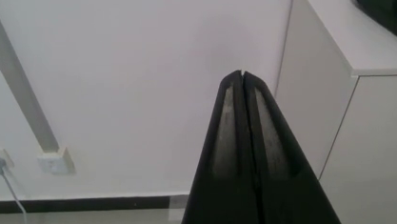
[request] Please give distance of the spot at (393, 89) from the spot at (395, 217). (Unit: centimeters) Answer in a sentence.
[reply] The vector from the spot at (393, 89) to the spot at (395, 217) has a length of 42.0 cm.
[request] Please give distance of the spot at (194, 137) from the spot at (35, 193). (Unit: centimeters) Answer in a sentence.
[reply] The vector from the spot at (194, 137) to the spot at (35, 193) has a length of 61.3 cm.
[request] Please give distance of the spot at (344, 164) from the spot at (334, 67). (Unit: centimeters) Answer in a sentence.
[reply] The vector from the spot at (344, 164) to the spot at (334, 67) has a length of 17.1 cm.
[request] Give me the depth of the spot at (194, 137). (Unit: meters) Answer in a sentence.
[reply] The estimated depth of the spot at (194, 137) from the camera is 0.924 m.
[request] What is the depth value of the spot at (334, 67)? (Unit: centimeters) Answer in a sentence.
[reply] The estimated depth of the spot at (334, 67) from the camera is 43.8 cm.
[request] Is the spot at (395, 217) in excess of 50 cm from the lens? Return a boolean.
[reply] true
